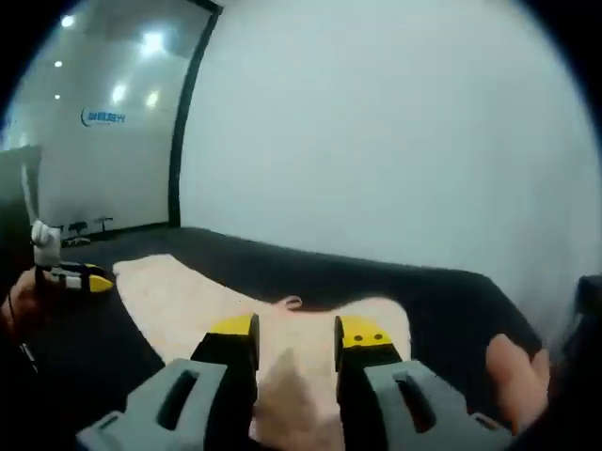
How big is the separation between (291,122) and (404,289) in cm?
53.4

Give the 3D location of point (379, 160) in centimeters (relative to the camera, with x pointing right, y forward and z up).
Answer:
(19.8, 44.9, 16.2)

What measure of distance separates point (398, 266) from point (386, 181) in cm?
21.2

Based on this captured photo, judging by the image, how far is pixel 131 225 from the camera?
2.209ft

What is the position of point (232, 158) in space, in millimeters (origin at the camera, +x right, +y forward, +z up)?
(-244, 660, 241)

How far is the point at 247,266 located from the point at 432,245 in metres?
0.444

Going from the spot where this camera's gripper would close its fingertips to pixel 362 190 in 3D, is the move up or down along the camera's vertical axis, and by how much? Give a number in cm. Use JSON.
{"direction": "up", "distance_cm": 14.3}

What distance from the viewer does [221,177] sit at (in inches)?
27.43

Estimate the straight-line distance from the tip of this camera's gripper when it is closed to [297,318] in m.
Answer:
0.125

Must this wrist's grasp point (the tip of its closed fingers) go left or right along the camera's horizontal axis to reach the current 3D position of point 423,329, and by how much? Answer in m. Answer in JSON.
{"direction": "right", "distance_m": 0.152}

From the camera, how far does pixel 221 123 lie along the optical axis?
2.193 ft

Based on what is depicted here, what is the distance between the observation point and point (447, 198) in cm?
38.0

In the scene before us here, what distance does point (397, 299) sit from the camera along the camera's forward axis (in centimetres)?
28.6

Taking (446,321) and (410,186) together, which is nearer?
(446,321)

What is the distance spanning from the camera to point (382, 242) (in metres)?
0.473

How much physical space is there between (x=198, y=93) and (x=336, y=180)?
2.743 feet

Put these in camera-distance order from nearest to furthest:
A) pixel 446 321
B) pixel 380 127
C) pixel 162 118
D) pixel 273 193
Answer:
pixel 446 321 < pixel 380 127 < pixel 273 193 < pixel 162 118

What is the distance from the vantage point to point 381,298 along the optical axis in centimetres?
29.3

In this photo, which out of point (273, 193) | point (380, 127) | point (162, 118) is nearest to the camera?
point (380, 127)

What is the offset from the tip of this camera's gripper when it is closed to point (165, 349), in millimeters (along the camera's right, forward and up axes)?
(-157, 16, -78)

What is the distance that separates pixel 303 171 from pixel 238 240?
0.314 meters

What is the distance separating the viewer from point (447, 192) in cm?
37.8

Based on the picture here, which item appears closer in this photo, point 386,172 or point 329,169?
point 386,172

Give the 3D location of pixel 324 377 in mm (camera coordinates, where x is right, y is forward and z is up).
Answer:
(22, 140, -139)

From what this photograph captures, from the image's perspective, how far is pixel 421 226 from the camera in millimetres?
420

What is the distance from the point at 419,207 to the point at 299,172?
337 mm
